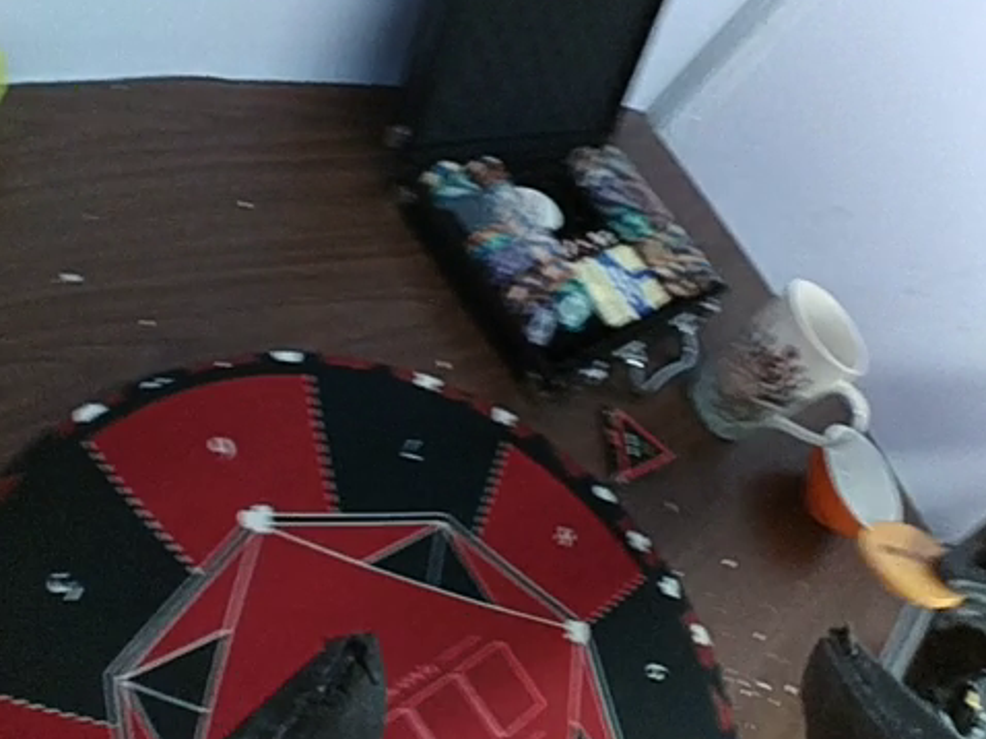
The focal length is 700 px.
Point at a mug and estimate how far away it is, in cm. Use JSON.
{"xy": [801, 351], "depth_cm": 53.0}
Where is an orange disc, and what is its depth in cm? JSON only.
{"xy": [902, 552], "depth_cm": 24.2}
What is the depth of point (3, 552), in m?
0.23
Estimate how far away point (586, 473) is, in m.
0.48
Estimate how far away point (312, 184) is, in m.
0.48
